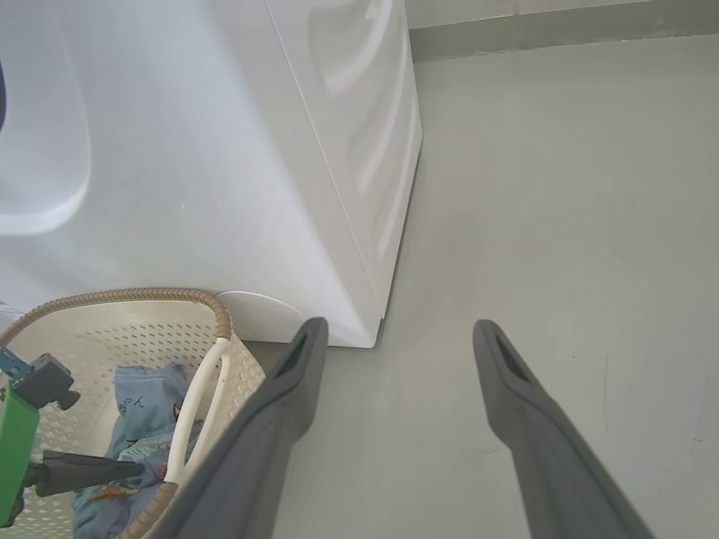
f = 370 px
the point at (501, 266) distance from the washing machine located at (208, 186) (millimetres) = 312
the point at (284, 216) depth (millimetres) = 241
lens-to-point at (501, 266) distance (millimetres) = 408
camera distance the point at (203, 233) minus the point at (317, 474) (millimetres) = -61
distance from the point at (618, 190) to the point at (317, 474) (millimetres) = 464
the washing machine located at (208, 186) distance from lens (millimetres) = 235
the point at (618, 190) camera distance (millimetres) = 422
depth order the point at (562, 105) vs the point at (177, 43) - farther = point at (562, 105)
